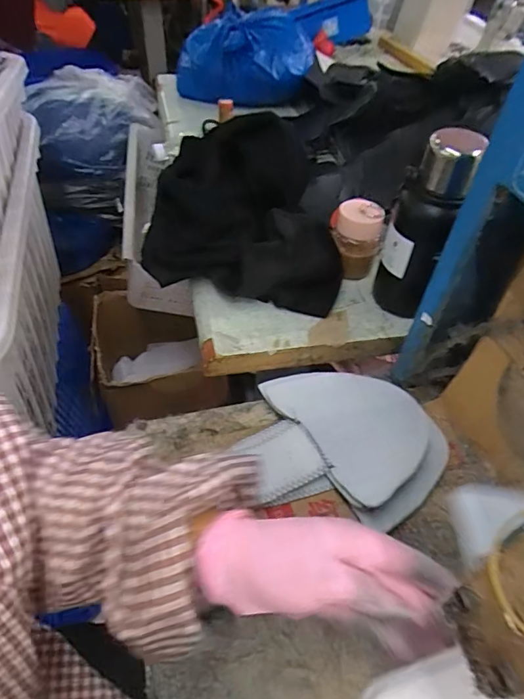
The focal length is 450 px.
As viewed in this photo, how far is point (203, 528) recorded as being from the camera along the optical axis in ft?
0.914

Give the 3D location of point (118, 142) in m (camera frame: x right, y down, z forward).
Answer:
(-0.372, -0.537, 1.162)

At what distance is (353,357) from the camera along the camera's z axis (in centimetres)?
63.2

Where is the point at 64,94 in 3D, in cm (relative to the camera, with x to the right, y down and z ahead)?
(-53.2, -68.8, 120.9)

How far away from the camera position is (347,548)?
0.264 meters

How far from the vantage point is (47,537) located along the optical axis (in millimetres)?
294

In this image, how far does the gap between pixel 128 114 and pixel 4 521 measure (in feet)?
3.731

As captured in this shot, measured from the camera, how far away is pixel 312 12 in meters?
1.394

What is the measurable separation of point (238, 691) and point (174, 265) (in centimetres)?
48.2

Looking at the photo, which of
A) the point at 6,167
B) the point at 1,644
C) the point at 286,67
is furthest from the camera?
the point at 286,67

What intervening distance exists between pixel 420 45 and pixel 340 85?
0.404 metres

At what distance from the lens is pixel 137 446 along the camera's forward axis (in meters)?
0.326

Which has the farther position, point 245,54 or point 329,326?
point 245,54

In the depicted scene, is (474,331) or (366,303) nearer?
(474,331)

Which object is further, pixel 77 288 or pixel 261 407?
pixel 77 288

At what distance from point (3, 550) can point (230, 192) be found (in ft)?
1.735

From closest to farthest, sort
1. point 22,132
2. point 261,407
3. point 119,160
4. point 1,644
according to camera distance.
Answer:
point 1,644 → point 261,407 → point 22,132 → point 119,160

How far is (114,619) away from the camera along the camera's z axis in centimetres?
25.9

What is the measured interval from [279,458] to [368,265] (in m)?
0.345

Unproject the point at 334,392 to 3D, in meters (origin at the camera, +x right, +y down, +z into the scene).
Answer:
(0.094, 0.056, 0.582)

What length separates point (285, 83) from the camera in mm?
1094

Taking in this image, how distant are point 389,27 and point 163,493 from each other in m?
1.660

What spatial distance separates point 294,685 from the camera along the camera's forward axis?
0.374 metres
